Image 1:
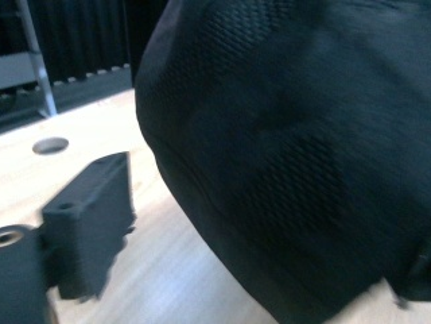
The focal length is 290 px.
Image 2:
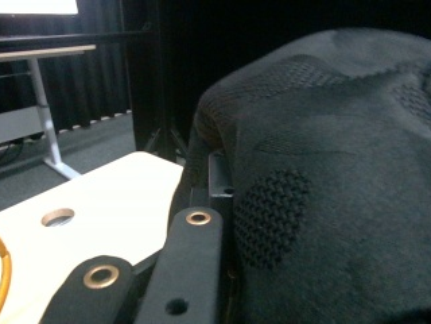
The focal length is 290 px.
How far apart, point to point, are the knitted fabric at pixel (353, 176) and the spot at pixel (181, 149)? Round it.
Straight line: 157 cm.
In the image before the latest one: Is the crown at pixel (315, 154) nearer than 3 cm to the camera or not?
No
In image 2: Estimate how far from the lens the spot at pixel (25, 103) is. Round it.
Looks like 188 cm.
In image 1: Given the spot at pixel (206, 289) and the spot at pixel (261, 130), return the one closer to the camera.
That would be the spot at pixel (261, 130).
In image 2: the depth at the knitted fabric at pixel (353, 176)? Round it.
Maybe 6 cm.
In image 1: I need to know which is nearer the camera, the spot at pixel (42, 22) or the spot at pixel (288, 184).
The spot at pixel (288, 184) is in front.
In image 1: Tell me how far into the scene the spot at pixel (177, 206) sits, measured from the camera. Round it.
About 35 cm from the camera.
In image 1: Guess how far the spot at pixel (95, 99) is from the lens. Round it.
Maybe 201 cm.
